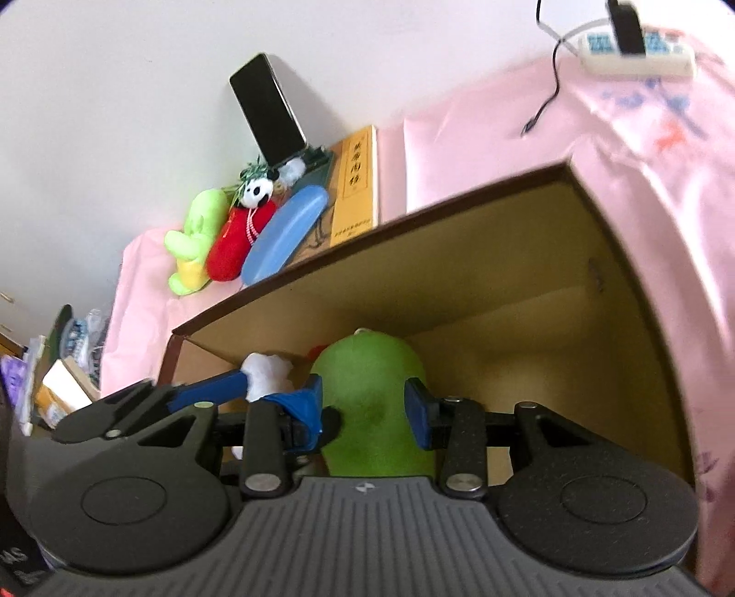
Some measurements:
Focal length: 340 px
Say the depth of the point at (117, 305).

Measured from the camera, the point at (117, 305) is 58.0 cm away.

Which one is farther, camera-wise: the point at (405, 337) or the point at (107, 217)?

As for the point at (405, 337) and the point at (107, 217), the farther away is the point at (107, 217).

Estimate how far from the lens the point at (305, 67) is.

Relative to the camera, the point at (305, 67) sits at a depth of 39.9 cm.

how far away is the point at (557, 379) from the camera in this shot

Seen from the camera, the point at (557, 379) lies at a depth of 19.0 cm.

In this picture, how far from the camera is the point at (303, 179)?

From the lens, the point at (303, 179) is about 48.8 cm away.

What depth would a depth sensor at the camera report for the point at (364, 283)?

The point at (364, 283) has a depth from the camera of 21.7 cm.

